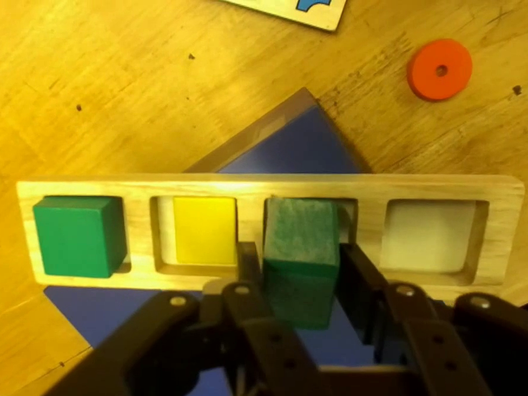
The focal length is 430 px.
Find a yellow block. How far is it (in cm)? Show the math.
Pixel: (204, 214)
Endpoints: (174, 230), (236, 230)
Size in the image = 236 - 174 = 62 px
Actual size ≈ 2.7 cm
Distance from the camera = focal length × actual size / size in the image = 430 × 2.7 / 62 = 18.7 cm
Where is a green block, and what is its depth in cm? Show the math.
Pixel: (78, 220)
Endpoints: (38, 237), (125, 237)
Size in the image = 125 - 38 = 87 px
Actual size ≈ 3.6 cm
Distance from the camera = focal length × actual size / size in the image = 430 × 3.6 / 87 = 17.8 cm
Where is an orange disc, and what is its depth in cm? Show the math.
Pixel: (439, 69)
Endpoints: (426, 45), (454, 94)
Size in the image = √((454 - 426)² + (94 - 45)²) = 56 px
Actual size ≈ 3.6 cm
Distance from the camera = focal length × actual size / size in the image = 430 × 3.6 / 56 = 27.6 cm
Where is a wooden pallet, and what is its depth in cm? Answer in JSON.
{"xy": [481, 205], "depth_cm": 17.6}
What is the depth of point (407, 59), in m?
0.280
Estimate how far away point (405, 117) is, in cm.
29.2
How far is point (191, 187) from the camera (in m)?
0.181
